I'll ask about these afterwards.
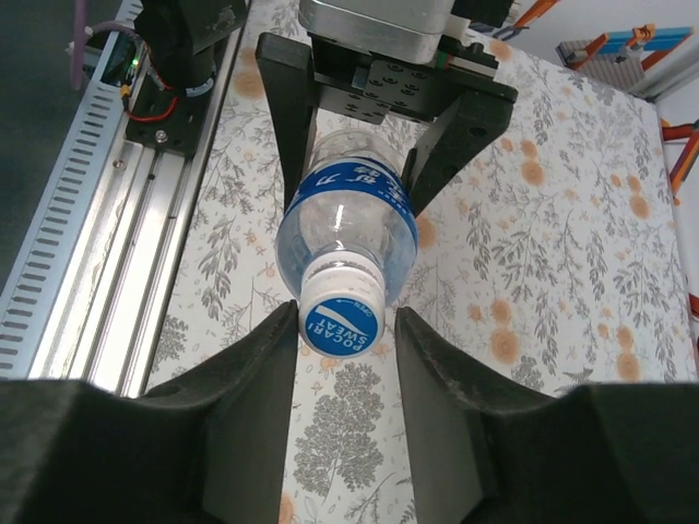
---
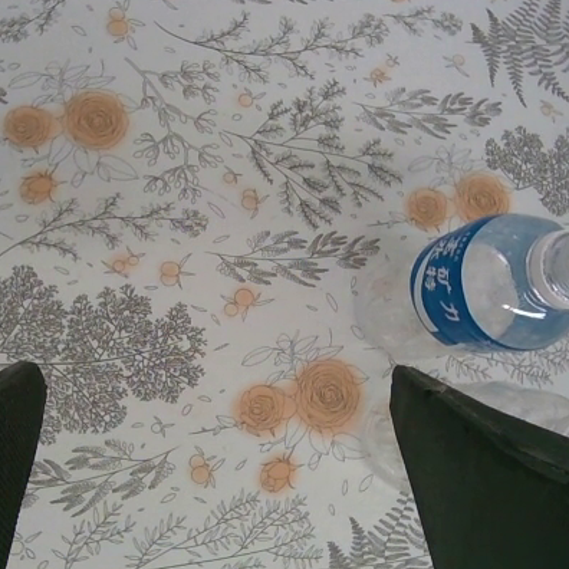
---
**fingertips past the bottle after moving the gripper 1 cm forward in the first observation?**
No

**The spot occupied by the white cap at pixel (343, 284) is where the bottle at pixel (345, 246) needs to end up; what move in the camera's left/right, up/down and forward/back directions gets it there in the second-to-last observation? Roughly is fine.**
0 cm left / 1 cm down / 2 cm back

